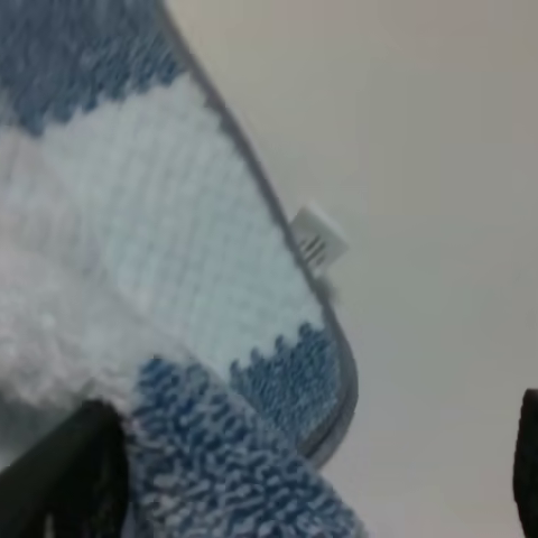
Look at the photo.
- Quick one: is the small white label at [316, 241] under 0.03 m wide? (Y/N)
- Y.
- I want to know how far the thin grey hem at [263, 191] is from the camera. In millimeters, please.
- 217 mm.
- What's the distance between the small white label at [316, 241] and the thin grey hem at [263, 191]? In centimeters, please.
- 2 cm.
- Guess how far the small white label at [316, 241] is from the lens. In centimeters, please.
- 22 cm.
